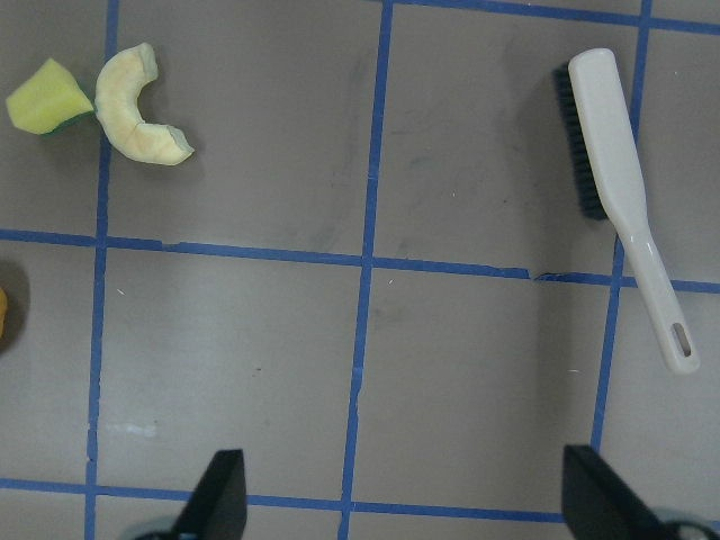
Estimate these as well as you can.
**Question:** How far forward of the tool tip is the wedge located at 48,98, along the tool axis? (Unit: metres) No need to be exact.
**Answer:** 0.30 m ahead.

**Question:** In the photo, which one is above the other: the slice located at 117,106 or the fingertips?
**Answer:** The slice located at 117,106 appears above the fingertips in the photo.

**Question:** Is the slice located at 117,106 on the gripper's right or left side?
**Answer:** Going by the photo, left.

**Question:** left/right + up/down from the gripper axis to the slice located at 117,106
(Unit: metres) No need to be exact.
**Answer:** Move 0.22 m to the left and 0.17 m up.

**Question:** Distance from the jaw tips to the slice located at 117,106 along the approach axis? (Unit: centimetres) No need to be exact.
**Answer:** 30 cm or so.

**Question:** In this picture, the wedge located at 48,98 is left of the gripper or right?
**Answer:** Should be left.

